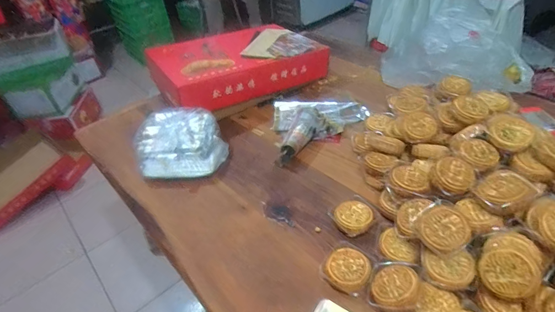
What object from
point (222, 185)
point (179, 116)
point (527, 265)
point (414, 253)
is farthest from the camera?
point (179, 116)

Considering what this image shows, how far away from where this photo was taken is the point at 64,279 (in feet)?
4.702

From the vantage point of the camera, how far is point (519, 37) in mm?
1735

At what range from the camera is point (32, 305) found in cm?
139.0

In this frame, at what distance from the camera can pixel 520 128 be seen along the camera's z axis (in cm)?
58.6

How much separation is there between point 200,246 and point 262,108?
1.630 feet

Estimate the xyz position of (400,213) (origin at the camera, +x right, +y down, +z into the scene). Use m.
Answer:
(0.201, 0.094, 0.563)

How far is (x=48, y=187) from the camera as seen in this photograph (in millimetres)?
1798

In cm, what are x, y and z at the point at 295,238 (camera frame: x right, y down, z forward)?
(3.2, 14.9, 61.5)

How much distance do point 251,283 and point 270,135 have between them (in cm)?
39.9

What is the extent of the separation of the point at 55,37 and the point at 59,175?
0.893 meters

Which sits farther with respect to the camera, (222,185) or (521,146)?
(222,185)

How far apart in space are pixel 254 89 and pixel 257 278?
545 mm

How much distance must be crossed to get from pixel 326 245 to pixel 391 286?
14.2cm

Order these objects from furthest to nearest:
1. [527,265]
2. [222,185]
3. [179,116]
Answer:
[179,116], [222,185], [527,265]

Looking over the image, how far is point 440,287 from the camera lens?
1.611 feet

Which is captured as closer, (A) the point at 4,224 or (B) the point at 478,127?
(B) the point at 478,127

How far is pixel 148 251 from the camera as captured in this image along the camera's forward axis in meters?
1.439

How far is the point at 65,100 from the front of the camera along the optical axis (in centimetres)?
239.6

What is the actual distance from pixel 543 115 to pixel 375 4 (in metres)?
1.672

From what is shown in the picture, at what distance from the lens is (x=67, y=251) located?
150.7 cm

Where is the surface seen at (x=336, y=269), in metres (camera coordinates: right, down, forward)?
(0.091, 0.175, 0.528)
